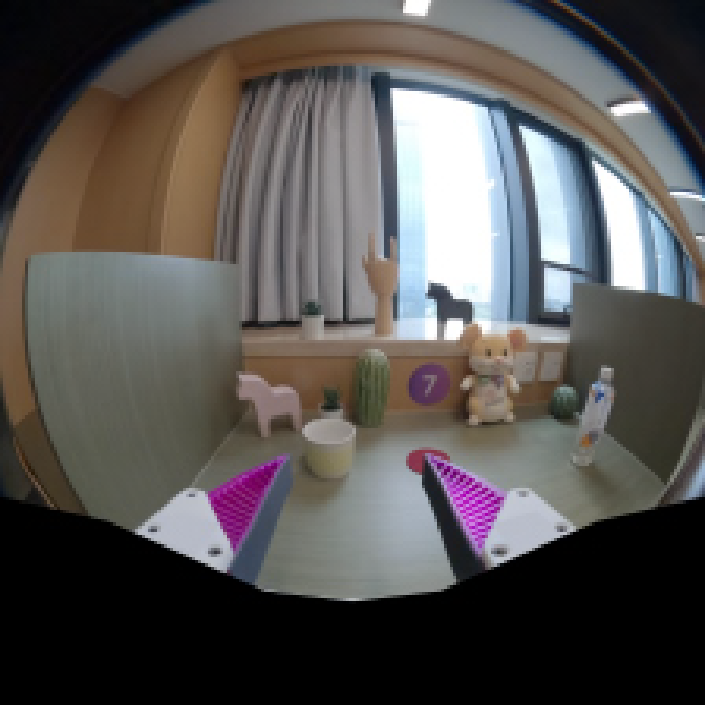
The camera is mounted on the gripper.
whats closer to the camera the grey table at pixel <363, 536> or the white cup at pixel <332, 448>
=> The grey table.
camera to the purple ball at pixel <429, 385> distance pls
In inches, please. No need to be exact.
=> Approximately 28 inches.
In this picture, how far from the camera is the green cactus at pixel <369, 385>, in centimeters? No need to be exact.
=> Approximately 63 centimeters.
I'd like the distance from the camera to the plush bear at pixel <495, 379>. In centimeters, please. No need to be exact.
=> Approximately 62 centimeters.
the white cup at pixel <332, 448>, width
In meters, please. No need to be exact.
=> Approximately 0.09 meters.
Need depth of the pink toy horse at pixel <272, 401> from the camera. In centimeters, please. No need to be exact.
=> Approximately 59 centimeters.
